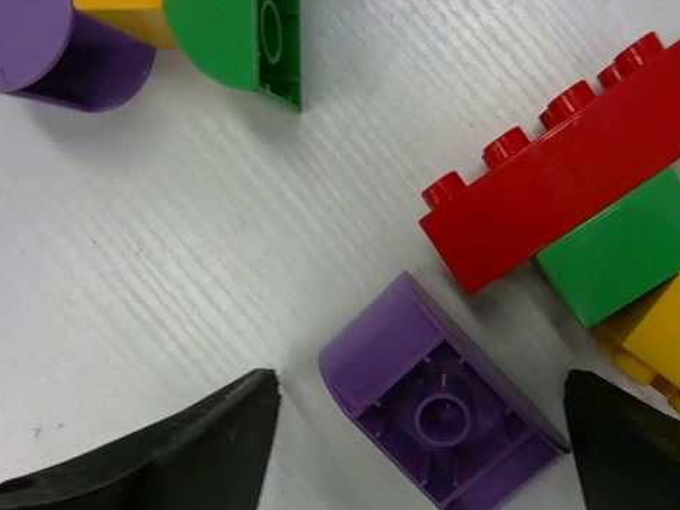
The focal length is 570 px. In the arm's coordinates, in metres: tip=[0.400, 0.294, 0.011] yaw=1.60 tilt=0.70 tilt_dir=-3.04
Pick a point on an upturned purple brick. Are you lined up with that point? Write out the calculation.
Upturned purple brick: at (445, 407)
Spot straight below the gripper: (418, 381)
Error right in the image ≈ 0.007 m
Error up in the image ≈ -0.002 m
Image right, in the arm's axes = (cos(yaw), sin(yaw)) = (cos(1.60), sin(1.60)) = (-0.029, 1.000)
Image up, in the arm's axes = (-sin(yaw), cos(yaw)) = (-1.000, -0.029)
Move = error right * image right + error up * image up = 0.007 * (-0.029, 1.000) + (-0.002) * (-1.000, -0.029) = (0.002, 0.007) m
Target = tip + move = (0.400, 0.294) + (0.002, 0.007) = (0.402, 0.301) m
Distance to move = sqrt(0.002^2 + 0.007^2) = 0.007 m
Lined up (within 0.02 m)? 0.007 < 0.02, so yes
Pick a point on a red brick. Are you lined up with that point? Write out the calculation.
Red brick: at (583, 160)
Spot straight below the gripper: (418, 381)
Error right in the image ≈ 0.035 m
Error up in the image ≈ 0.053 m
Image right, in the arm's axes = (cos(yaw), sin(yaw)) = (cos(1.60), sin(1.60)) = (-0.029, 1.000)
Image up, in the arm's axes = (-sin(yaw), cos(yaw)) = (-1.000, -0.029)
Move = error right * image right + error up * image up = 0.035 * (-0.029, 1.000) + 0.053 * (-1.000, -0.029) = (-0.054, 0.033) m
Target = tip + move = (0.400, 0.294) + (-0.054, 0.033) = (0.346, 0.327) m
Distance to move = sqrt((-0.054)^2 + 0.033^2) = 0.063 m
Lined up (within 0.02 m)? 0.063 >= 0.02, so no
